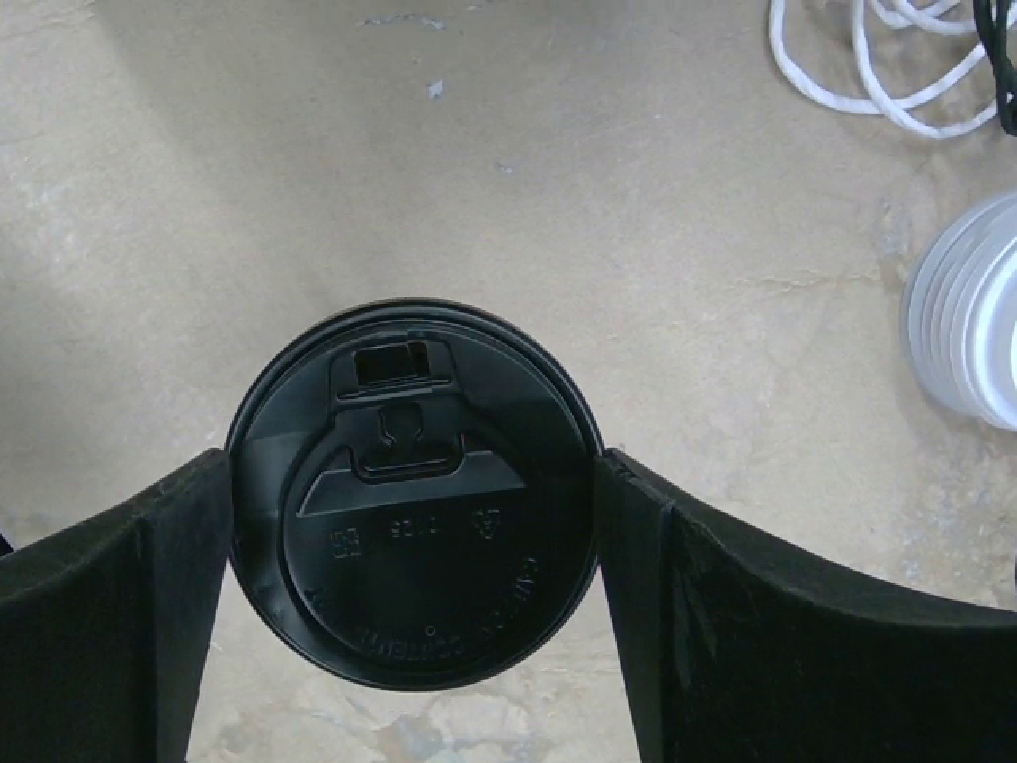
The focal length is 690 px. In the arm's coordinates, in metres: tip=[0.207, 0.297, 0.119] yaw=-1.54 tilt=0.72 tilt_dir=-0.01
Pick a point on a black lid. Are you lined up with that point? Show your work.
Black lid: pixel (413, 436)
Spot straight below the gripper: (412, 462)
Gap right in the image ≈ 0.000 m
Gap up in the image ≈ 0.007 m
Image right, in the arm's axes = (cos(yaw), sin(yaw)) = (cos(-1.54), sin(-1.54)) = (0.031, -1.000)
Image up, in the arm's axes = (-sin(yaw), cos(yaw)) = (1.000, 0.031)
Move = gap right × image right + gap up × image up = 0.000 × (0.031, -1.000) + 0.007 × (1.000, 0.031) = (0.007, 0.000) m
Target = tip + move = (0.207, 0.297) + (0.007, 0.000) = (0.214, 0.297) m
Length of the move = √(0.007² + 0.000²) = 0.007 m
Lined up (within 0.02 m)? 0.007 < 0.02, so yes
